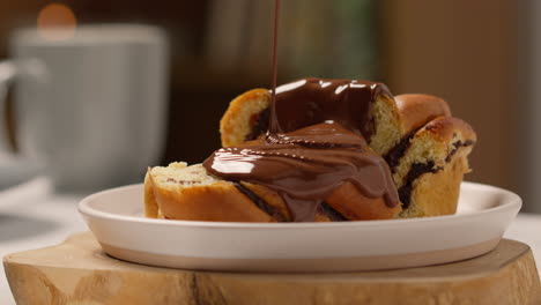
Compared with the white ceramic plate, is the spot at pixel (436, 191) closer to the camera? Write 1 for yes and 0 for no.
0
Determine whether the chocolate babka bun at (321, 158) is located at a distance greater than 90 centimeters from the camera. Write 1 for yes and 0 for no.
0
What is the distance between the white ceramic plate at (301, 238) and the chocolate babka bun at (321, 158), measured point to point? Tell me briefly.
~5.0 centimeters
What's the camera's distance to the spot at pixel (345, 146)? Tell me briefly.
I'd estimate 59.2 centimeters.
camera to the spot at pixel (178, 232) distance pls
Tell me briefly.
The spot at pixel (178, 232) sits about 54.3 centimeters away.
